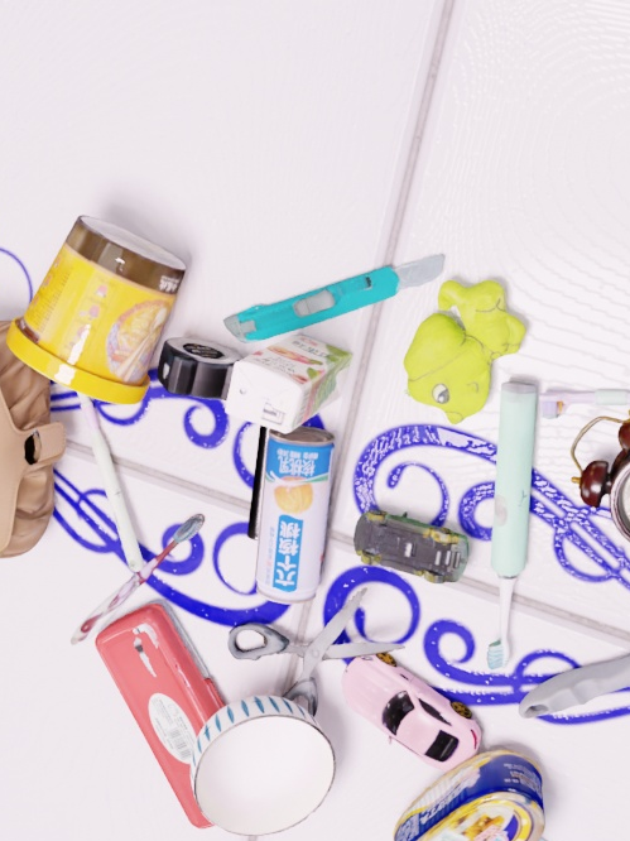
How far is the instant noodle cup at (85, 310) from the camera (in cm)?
91.3
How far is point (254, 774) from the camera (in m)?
0.91
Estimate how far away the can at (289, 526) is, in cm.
91.7
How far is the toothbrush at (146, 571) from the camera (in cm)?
101.2
